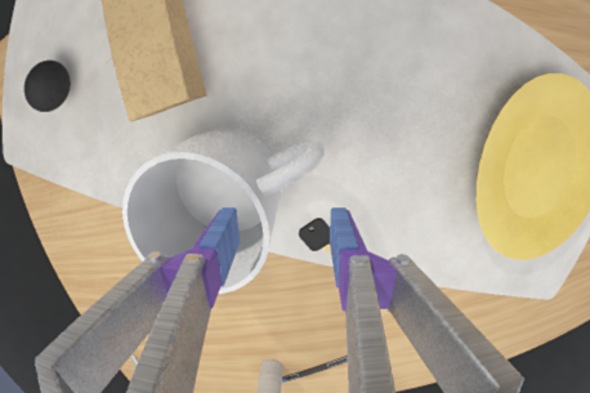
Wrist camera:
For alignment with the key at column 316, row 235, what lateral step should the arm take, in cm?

right: 1.9 cm

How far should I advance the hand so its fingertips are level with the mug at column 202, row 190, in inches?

2.9 in

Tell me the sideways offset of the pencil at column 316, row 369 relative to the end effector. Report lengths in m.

right: 0.021 m

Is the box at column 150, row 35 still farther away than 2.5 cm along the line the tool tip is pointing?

yep

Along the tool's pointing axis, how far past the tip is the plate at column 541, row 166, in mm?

71 mm

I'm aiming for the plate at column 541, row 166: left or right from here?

right

